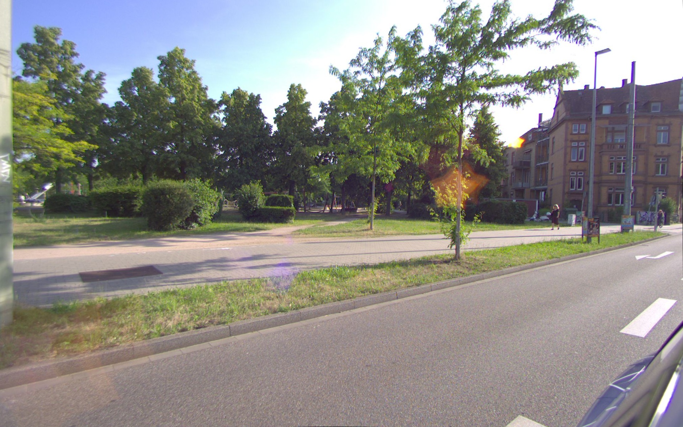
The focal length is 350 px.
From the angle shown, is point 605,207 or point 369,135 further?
point 605,207

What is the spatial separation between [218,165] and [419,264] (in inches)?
1001

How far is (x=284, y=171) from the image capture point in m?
31.9

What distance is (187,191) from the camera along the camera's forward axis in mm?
15043

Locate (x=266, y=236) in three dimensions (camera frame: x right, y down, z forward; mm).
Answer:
(-2676, 992, 13376)

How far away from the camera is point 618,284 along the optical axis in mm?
7419

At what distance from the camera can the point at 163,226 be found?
1484 centimetres

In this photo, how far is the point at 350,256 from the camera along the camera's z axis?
9.35 meters

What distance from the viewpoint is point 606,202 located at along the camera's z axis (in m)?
43.2

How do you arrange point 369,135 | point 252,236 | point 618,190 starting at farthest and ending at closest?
point 618,190
point 369,135
point 252,236

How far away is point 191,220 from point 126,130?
2347 cm

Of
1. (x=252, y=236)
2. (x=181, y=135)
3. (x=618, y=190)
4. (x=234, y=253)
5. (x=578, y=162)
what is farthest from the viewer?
(x=578, y=162)

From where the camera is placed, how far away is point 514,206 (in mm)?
29011

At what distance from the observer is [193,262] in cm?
775

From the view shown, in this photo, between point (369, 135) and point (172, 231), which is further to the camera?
point (369, 135)

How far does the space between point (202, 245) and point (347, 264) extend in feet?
15.8

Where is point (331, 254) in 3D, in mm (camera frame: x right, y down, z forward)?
(-150, 1165, 9497)

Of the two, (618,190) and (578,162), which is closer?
(618,190)

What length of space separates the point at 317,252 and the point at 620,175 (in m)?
48.4

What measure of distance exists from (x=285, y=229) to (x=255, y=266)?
32.1ft

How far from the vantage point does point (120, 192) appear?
21.5 m

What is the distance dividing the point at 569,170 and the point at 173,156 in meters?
46.9

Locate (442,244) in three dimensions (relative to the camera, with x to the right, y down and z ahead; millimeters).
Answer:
(3813, 1210, 12788)
